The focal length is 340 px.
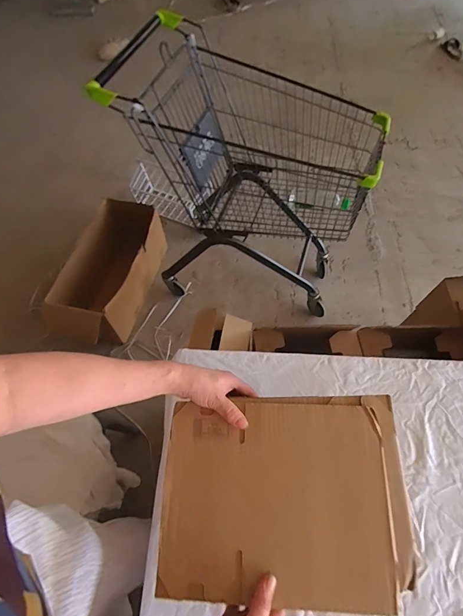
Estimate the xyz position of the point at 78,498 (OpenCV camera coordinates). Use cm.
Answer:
(-36.2, 45.2, 80.9)

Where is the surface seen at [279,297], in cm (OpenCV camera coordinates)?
(22.1, -4.6, 159.2)

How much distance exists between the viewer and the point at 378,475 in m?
0.44

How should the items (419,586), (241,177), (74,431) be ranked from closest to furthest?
(419,586), (74,431), (241,177)

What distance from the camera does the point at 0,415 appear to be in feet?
1.16

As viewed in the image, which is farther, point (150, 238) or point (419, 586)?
point (150, 238)

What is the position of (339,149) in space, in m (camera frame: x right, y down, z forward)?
(0.369, -0.543, 1.193)

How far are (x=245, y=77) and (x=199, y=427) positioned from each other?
44.56 inches

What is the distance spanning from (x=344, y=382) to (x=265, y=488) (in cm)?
27.7

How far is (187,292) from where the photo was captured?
1.61 m

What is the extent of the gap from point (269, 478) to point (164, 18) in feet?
4.08

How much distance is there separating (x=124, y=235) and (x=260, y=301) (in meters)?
0.70

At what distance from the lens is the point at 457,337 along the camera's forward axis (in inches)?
29.47

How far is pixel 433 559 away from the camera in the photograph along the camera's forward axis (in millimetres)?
518

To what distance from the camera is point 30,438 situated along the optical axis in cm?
79.3

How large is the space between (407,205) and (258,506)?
188.4cm

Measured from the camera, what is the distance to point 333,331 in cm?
76.7

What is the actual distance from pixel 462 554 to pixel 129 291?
128.4 centimetres

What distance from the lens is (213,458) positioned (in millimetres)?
470

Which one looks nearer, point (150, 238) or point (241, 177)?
point (241, 177)

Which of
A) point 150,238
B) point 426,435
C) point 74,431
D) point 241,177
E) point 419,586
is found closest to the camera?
point 419,586

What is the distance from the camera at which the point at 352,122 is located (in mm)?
1092

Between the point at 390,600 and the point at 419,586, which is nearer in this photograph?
the point at 390,600
